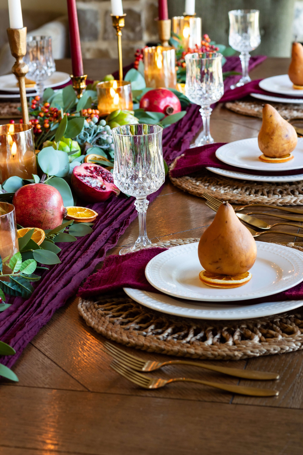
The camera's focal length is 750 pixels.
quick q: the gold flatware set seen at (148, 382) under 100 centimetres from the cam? Yes
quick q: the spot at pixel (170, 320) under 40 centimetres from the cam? No
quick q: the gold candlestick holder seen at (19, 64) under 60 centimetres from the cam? No
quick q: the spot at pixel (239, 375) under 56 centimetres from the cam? No
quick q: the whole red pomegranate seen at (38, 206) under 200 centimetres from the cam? Yes
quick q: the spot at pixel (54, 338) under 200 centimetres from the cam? Yes
